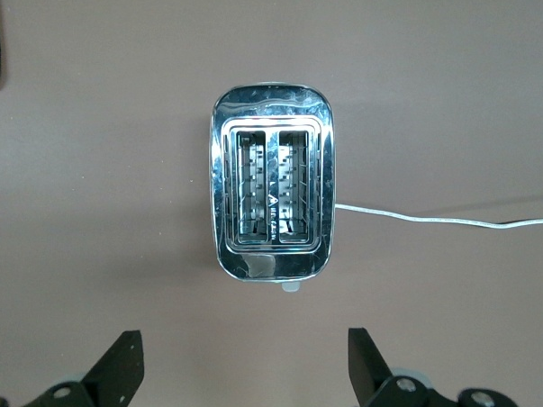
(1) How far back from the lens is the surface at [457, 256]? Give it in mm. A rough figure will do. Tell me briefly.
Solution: I'd estimate 634 millimeters.
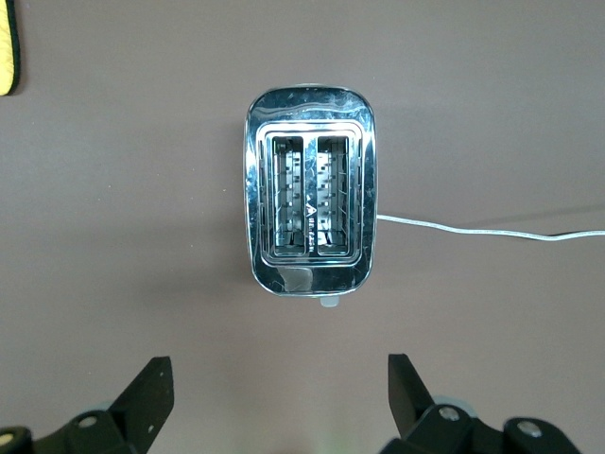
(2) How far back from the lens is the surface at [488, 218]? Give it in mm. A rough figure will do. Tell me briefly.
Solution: I'd estimate 616 millimeters.
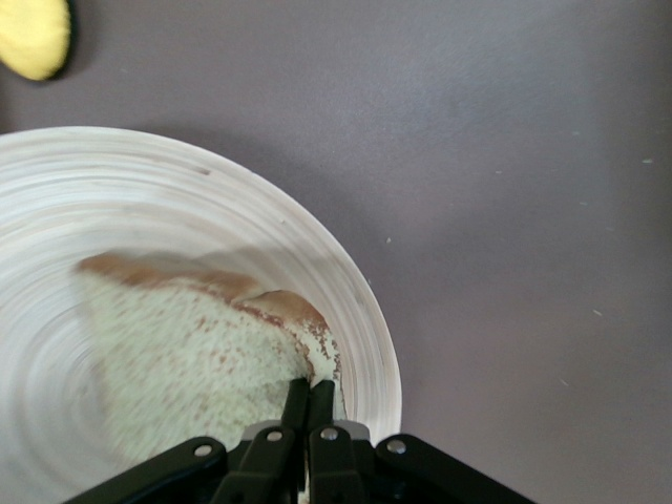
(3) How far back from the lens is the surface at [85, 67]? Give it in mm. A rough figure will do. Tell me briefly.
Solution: I'd estimate 215 millimeters.
